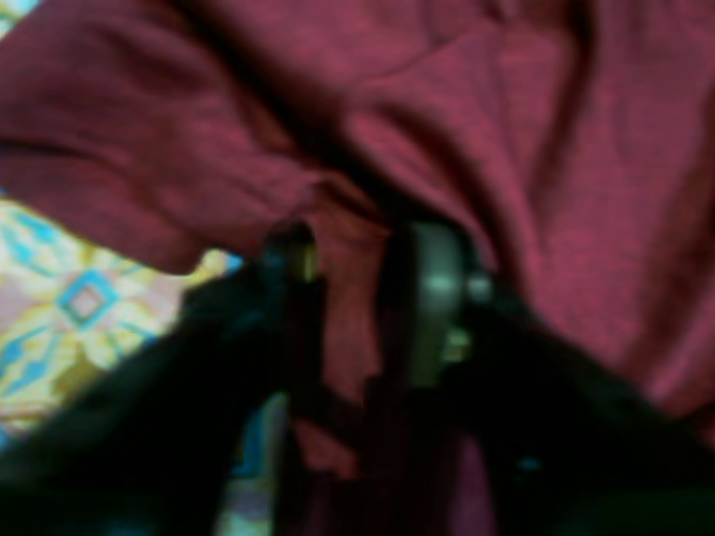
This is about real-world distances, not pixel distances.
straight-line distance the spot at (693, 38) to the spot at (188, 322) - 17.2 centimeters.
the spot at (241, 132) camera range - 11.4 centimeters.
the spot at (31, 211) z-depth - 11.4 centimeters.
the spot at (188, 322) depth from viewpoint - 7.6 centimeters.
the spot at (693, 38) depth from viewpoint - 12.7 centimeters.
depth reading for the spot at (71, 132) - 11.1 centimeters.
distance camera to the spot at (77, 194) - 10.9 centimeters.
